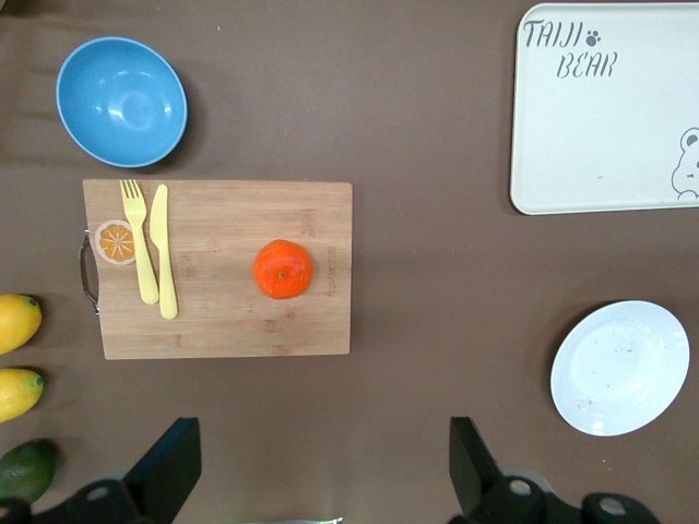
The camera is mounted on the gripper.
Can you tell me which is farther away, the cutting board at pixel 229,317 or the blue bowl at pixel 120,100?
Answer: cutting board
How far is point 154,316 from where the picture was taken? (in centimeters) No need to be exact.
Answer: 56
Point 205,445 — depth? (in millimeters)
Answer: 621
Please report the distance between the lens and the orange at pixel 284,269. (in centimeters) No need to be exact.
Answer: 50
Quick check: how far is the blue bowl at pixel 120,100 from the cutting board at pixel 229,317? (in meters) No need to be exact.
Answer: 0.29
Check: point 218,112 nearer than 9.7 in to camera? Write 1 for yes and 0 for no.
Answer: 0
